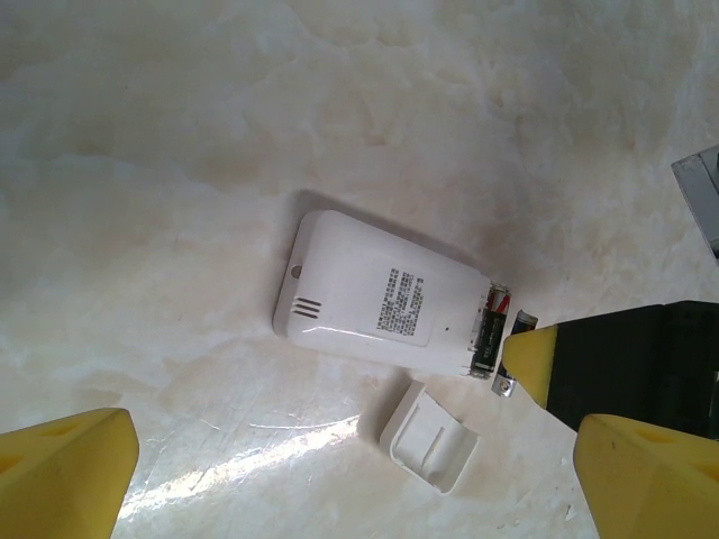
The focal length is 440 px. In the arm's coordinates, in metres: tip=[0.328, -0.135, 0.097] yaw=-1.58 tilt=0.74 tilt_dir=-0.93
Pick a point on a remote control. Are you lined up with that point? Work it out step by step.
Remote control: at (376, 294)
Going straight down, the gripper lands at: (222, 359)
Gap right in the image ≈ 0.057 m
Gap up in the image ≈ 0.023 m
Image right, in the arm's axes = (cos(yaw), sin(yaw)) = (cos(-1.58), sin(-1.58)) = (-0.009, -1.000)
Image up, in the arm's axes = (-sin(yaw), cos(yaw)) = (1.000, -0.009)
Move = gap right · image right + gap up · image up = 0.057 · (-0.009, -1.000) + 0.023 · (1.000, -0.009) = (0.022, -0.057) m
Target = tip + move = (0.328, -0.135) + (0.022, -0.057) = (0.350, -0.192) m
Distance to move = √(0.022² + (-0.057)²) = 0.061 m
Lined up (within 0.02 m)? 0.061 ≥ 0.02, so no
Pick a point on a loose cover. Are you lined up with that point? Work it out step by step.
Loose cover: at (435, 439)
Going straight down, the gripper lands at: (222, 359)
Gap right in the image ≈ 0.111 m
Gap up in the image ≈ -0.056 m
Image right, in the arm's axes = (cos(yaw), sin(yaw)) = (cos(-1.58), sin(-1.58)) = (-0.009, -1.000)
Image up, in the arm's axes = (-sin(yaw), cos(yaw)) = (1.000, -0.009)
Move = gap right · image right + gap up · image up = 0.111 · (-0.009, -1.000) + (-0.056) · (1.000, -0.009) = (-0.057, -0.110) m
Target = tip + move = (0.328, -0.135) + (-0.057, -0.110) = (0.271, -0.245) m
Distance to move = √((-0.057)² + (-0.110)²) = 0.124 m
Lined up (within 0.02 m)? 0.124 ≥ 0.02, so no
